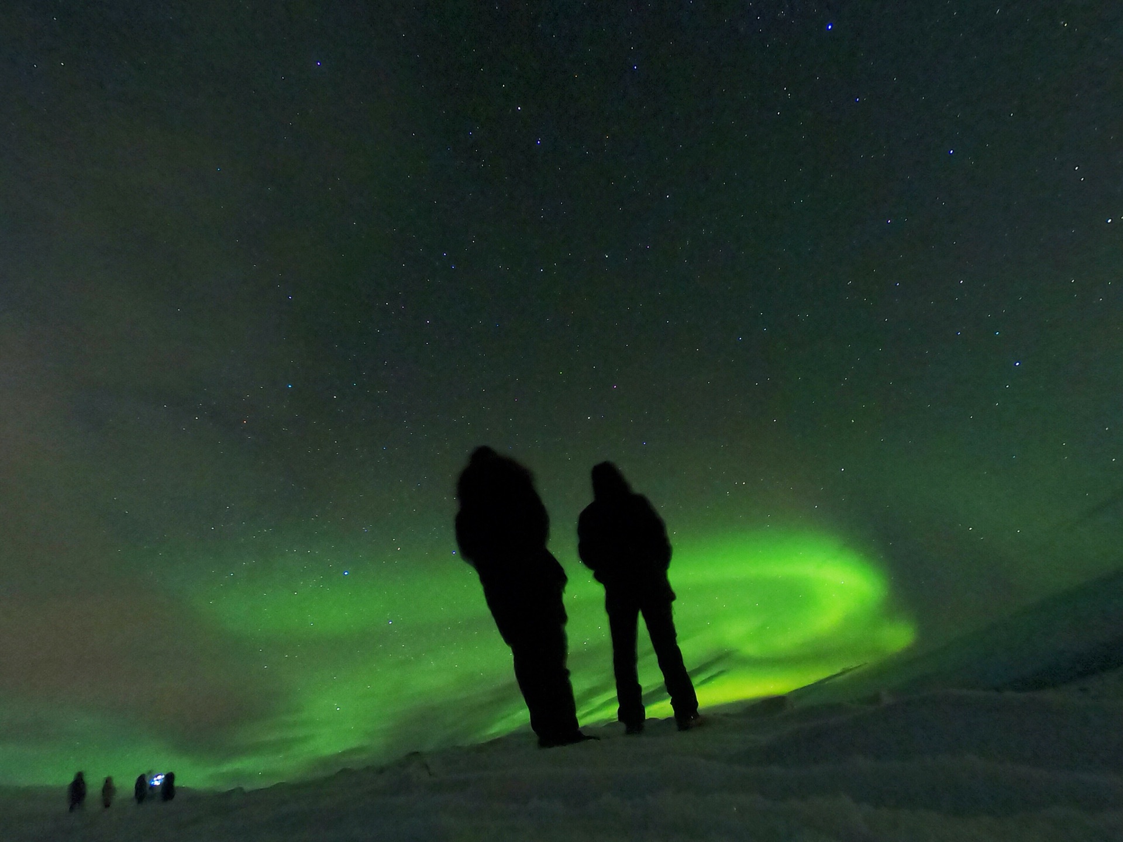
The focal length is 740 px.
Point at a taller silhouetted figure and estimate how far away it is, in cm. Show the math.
Position in the image: (519, 584)
Opposite edges: (481, 447), (564, 744)
Span in the image = √((564 − 481)² + (744 − 447)²) = 308 px
Physical span ≈ 175.0 cm
Depth = focal length × physical span ÷ span in the image = 740 × 175.0 ÷ 308 = 420.5 cm
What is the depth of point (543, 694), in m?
4.072
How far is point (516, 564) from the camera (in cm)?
416.2
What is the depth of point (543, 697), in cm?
406.8
